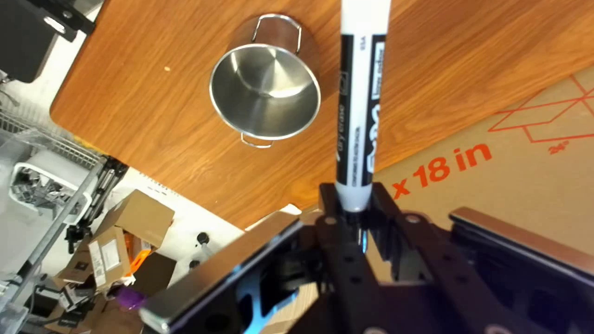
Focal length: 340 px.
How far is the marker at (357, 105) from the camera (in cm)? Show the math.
True span ≈ 1.5 cm
Edge pixels: (338, 105), (379, 106)
Apparent span = sqrt((379 - 338)^2 + (106 - 105)^2) = 41 px
Depth = focal length * true span / apparent span = 340 * 1.5 / 41 = 12.4 cm
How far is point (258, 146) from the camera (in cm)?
42.3
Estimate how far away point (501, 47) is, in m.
0.30
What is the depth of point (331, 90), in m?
0.35
